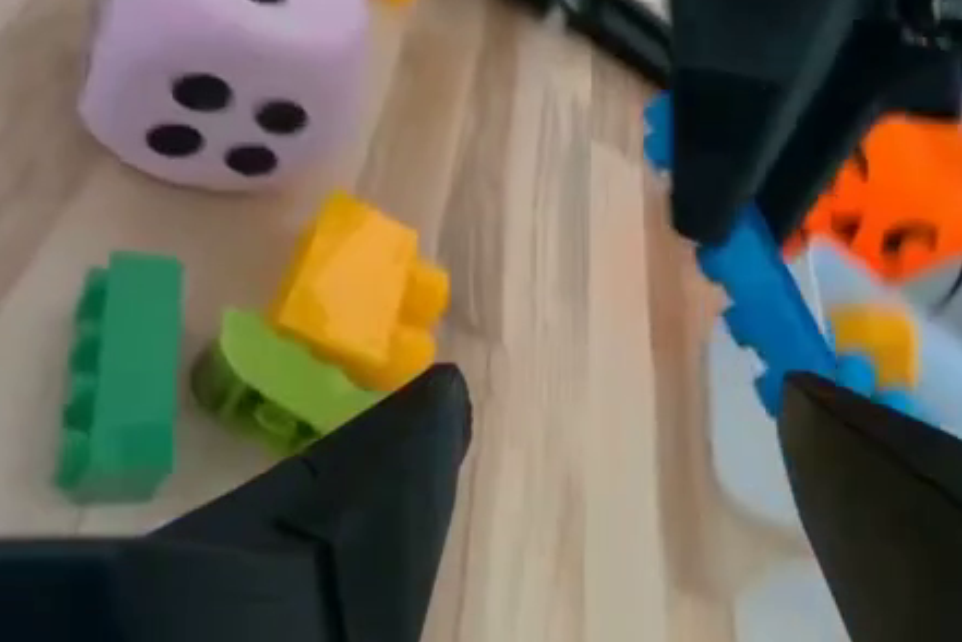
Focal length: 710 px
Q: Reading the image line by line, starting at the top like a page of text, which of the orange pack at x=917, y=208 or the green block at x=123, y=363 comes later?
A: the green block
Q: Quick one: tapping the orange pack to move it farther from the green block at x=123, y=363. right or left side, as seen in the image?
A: left
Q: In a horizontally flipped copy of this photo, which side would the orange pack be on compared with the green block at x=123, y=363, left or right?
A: left
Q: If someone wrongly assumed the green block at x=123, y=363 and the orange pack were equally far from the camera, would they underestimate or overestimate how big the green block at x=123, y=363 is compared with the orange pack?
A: overestimate
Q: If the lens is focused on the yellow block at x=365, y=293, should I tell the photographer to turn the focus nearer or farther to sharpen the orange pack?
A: farther
